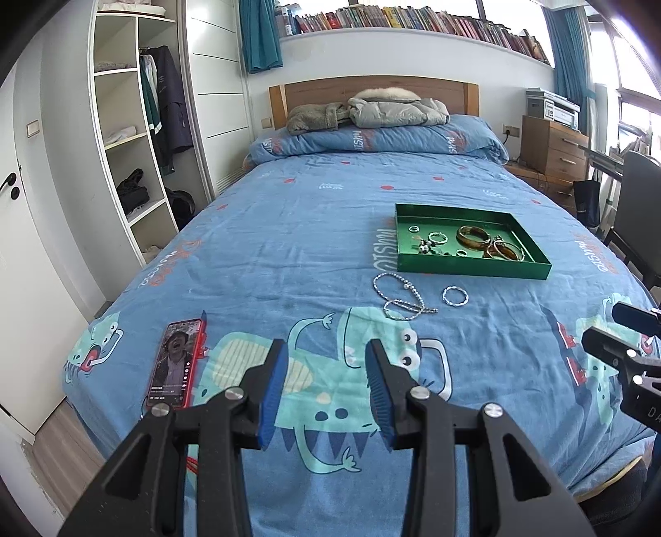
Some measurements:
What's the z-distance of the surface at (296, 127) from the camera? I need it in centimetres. 124.2 cm.
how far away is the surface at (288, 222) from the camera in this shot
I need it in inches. 23.7 in.
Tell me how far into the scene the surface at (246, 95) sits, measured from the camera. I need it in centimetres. 155.1 cm.
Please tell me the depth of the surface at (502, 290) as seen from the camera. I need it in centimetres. 33.5 cm.
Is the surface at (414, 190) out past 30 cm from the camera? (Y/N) Y.
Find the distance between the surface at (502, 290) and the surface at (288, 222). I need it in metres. 0.484 m.
